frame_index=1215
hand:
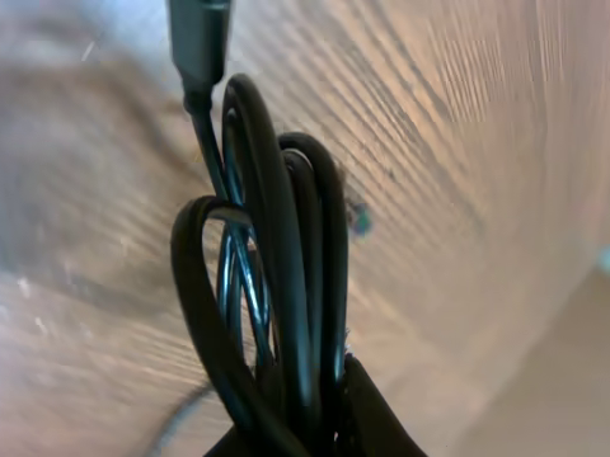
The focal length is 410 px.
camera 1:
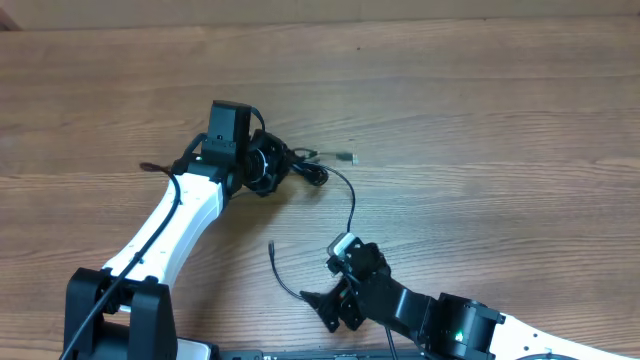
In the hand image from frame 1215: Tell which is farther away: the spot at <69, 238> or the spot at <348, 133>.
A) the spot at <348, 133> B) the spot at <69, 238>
A
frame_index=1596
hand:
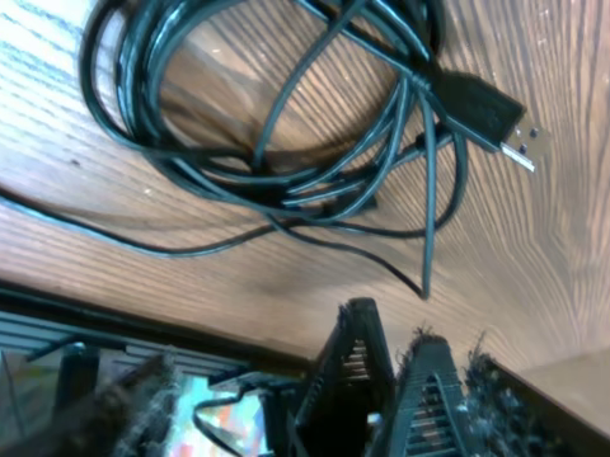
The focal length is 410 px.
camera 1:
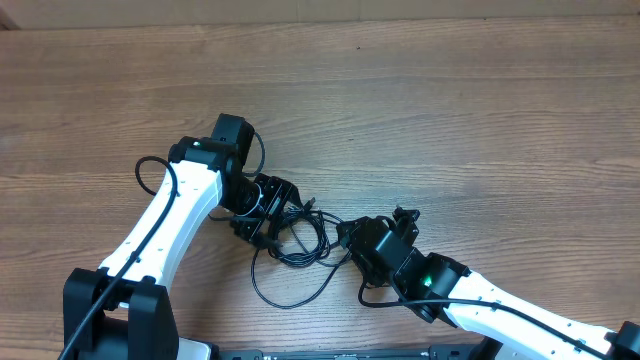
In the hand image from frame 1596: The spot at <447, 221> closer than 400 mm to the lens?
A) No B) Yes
B
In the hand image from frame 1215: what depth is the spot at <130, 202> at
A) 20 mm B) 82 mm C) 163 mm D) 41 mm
C
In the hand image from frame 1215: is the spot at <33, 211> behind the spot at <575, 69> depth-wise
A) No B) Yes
A
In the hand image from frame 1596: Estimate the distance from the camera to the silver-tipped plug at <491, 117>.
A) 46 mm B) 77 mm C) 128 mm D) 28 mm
C
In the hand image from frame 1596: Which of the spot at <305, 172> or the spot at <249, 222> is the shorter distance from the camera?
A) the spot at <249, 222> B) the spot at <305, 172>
B
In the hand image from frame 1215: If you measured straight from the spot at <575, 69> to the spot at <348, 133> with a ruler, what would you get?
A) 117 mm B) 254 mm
B
